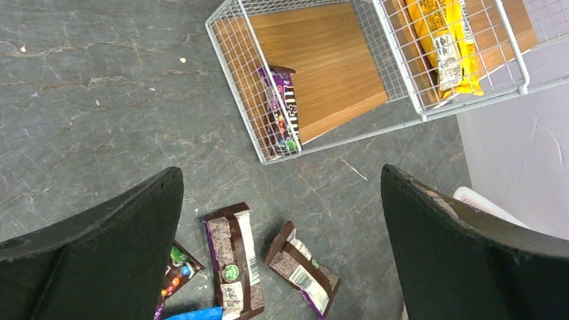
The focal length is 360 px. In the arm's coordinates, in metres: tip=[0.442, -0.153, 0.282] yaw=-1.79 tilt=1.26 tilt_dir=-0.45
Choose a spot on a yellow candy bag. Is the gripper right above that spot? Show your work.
Yellow candy bag: pixel (434, 1)
Where the gripper would land: (129, 212)
Error right in the picture ≈ 0.143 m
Error up in the picture ≈ 0.148 m
Picture right, in the arm's axes = (cos(yaw), sin(yaw)) = (cos(-1.79), sin(-1.79)) = (-0.217, -0.976)
Picture up, in the arm's axes = (-sin(yaw), cos(yaw)) = (0.976, -0.217)
Move = error right × picture right + error up × picture up = 0.143 × (-0.217, -0.976) + 0.148 × (0.976, -0.217) = (0.113, -0.172) m
Goal = tip + move = (0.442, -0.153) + (0.113, -0.172) = (0.555, -0.325) m
Length of the move = √(0.113² + (-0.172)²) = 0.206 m
Lined up (within 0.02 m)? 0.206 ≥ 0.02, so no
